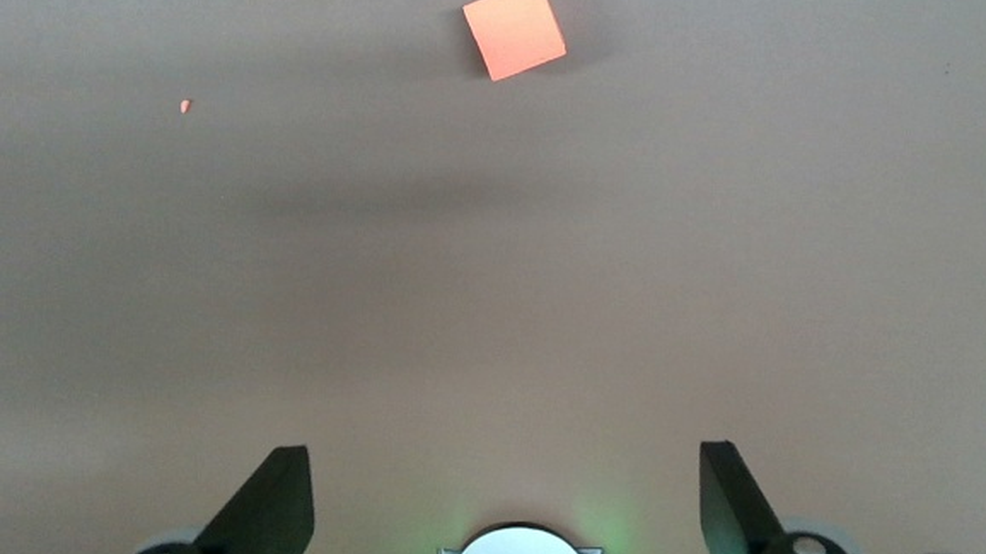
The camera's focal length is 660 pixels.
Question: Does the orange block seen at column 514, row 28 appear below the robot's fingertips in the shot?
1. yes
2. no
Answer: 2. no

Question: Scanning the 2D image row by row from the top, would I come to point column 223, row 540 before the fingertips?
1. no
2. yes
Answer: 1. no

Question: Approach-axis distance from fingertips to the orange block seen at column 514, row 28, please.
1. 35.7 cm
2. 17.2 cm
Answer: 1. 35.7 cm

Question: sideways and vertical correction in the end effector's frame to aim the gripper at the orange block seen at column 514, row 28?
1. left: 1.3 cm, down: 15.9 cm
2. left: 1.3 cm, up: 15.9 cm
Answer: 2. left: 1.3 cm, up: 15.9 cm

